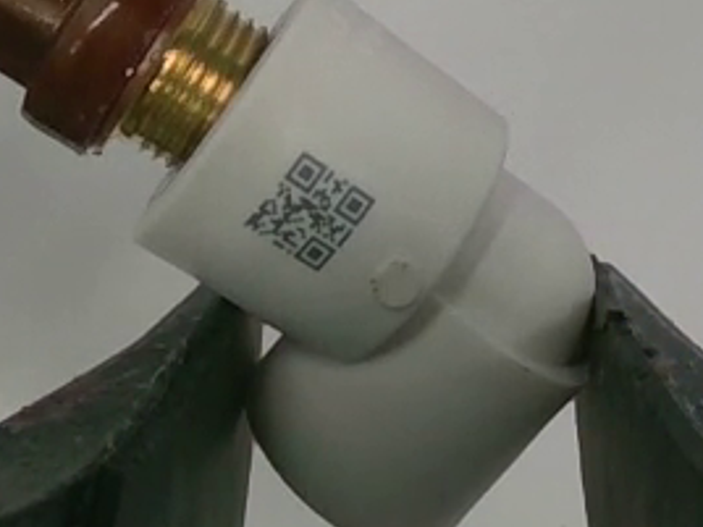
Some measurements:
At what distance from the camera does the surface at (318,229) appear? ~107 mm
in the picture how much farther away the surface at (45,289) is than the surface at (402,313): ~262 mm
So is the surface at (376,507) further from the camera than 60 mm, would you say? Yes
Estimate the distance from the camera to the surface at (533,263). ~120 mm
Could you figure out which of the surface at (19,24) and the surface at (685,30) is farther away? The surface at (685,30)
